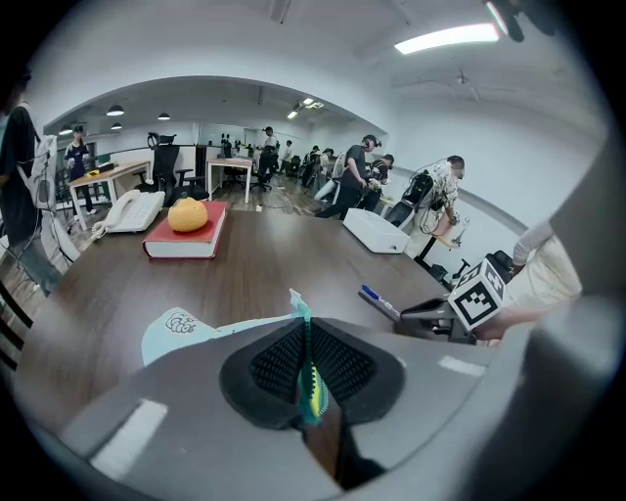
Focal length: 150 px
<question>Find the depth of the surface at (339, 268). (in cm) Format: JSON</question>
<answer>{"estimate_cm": 40.5}</answer>
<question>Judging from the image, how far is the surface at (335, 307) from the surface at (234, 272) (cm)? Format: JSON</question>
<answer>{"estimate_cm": 22.8}</answer>
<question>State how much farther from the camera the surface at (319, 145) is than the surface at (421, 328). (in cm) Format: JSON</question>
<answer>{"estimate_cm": 472.6}</answer>
